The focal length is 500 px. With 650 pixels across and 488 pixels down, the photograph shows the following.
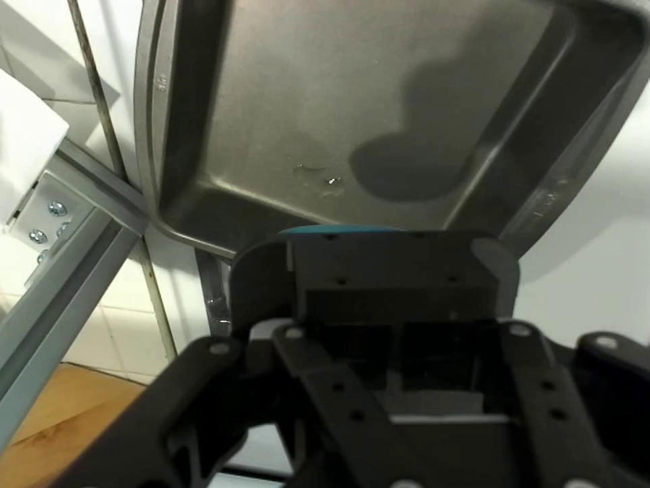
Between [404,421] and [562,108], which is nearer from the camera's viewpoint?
[404,421]

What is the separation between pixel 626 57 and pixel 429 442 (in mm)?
225

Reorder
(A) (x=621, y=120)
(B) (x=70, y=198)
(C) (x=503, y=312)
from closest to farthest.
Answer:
1. (C) (x=503, y=312)
2. (A) (x=621, y=120)
3. (B) (x=70, y=198)

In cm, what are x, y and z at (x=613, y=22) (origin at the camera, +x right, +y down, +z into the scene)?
(13.1, -10.1, 23.7)

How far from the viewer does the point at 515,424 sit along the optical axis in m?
0.10

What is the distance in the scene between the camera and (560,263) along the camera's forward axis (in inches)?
16.26

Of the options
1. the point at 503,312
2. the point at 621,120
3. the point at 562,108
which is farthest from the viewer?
the point at 562,108

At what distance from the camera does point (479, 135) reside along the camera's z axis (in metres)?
0.32

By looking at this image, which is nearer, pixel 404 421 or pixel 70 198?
pixel 404 421

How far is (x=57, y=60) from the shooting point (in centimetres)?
33.5

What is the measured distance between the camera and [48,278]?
0.30 meters

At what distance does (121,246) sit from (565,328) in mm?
385

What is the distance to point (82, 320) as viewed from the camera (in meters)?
0.31

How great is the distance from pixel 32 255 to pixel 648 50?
50.0 centimetres

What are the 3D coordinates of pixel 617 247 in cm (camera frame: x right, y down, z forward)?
(22.2, 0.3, 39.7)

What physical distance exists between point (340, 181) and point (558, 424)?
27.8cm

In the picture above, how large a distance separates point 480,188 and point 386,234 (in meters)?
0.20

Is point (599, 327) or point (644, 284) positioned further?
point (599, 327)

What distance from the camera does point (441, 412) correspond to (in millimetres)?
131

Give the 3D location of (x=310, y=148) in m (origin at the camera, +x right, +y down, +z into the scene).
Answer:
(-0.010, -0.065, 0.339)

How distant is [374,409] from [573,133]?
0.744 ft

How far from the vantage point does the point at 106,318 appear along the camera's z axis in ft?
1.67

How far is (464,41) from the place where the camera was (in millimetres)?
285
